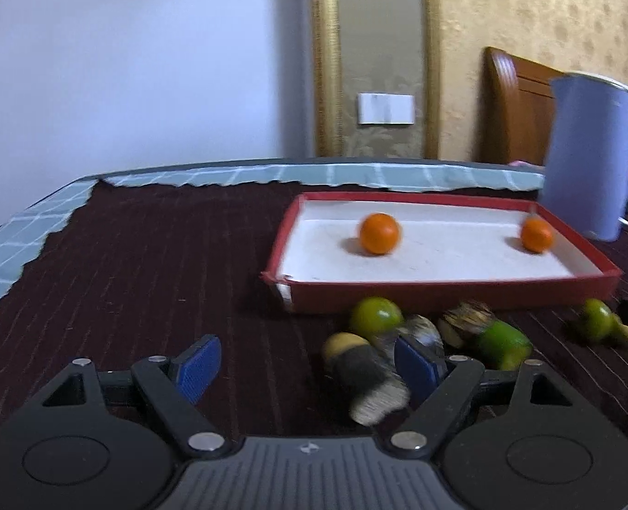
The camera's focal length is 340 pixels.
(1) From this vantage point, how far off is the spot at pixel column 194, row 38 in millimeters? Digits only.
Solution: 800
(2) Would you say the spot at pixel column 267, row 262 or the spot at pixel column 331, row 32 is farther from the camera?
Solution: spot at pixel column 331, row 32
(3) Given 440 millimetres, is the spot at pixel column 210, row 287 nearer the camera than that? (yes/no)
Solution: yes
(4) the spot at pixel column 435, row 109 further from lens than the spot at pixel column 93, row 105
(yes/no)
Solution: yes
